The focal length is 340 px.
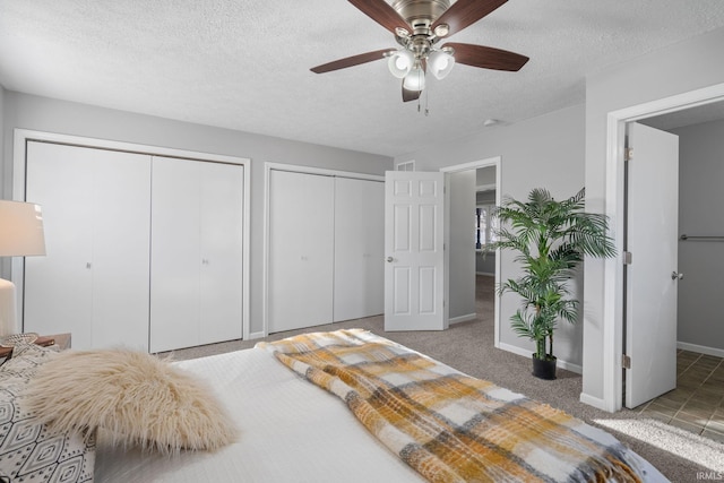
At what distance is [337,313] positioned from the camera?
4.66 m

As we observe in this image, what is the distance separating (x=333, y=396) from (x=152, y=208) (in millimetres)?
3024

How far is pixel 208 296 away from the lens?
12.2 ft

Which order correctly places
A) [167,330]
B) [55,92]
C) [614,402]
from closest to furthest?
[614,402], [55,92], [167,330]

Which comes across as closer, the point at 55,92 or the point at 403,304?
the point at 55,92

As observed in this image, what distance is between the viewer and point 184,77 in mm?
2555

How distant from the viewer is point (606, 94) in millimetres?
2391

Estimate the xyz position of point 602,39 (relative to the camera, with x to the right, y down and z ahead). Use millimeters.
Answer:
(1437, -1211, 2035)

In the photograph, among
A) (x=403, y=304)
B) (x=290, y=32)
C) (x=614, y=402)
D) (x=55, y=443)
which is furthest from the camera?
(x=403, y=304)

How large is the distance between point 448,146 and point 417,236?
1.21 m

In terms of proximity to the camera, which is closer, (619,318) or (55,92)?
(619,318)

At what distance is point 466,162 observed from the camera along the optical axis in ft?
13.4

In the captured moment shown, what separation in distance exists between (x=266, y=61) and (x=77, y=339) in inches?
117

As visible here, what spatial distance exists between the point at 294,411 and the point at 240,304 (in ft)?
9.63

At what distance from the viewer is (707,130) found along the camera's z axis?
3586mm

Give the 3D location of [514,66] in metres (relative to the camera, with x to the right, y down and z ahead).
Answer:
(0.77, -0.89, 1.73)

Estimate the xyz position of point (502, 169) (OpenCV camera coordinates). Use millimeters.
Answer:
(1523, -783, 3682)

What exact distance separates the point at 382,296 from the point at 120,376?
4.30 meters

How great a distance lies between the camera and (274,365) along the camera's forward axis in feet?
5.35

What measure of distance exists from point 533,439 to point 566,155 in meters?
2.90

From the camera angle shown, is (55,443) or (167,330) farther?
(167,330)

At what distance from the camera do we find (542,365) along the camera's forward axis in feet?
9.44

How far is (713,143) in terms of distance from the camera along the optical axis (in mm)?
3551
